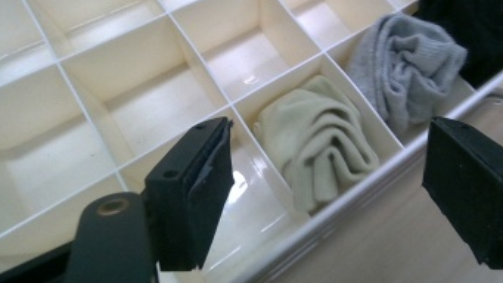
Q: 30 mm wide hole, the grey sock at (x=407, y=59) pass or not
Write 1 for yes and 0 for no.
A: 0
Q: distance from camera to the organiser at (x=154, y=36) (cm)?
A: 17.4 cm.
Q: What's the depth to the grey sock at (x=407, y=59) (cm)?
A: 15.5 cm.
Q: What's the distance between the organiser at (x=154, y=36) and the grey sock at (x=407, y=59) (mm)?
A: 134 mm.
